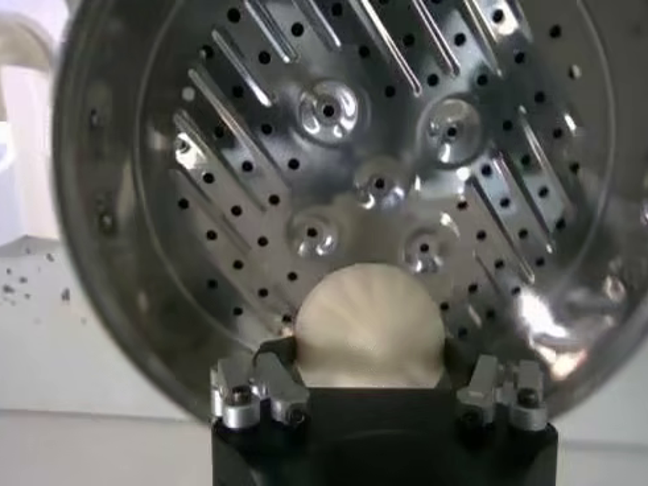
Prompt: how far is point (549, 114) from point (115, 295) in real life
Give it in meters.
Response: roughly 0.254 meters

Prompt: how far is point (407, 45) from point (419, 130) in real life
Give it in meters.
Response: roughly 0.045 meters

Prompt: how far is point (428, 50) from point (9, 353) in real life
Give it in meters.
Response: roughly 0.518 meters

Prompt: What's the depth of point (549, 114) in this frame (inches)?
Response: Maybe 9.5 inches.

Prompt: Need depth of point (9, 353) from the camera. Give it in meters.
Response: I'd say 0.482 meters.

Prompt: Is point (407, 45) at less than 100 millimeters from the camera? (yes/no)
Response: no

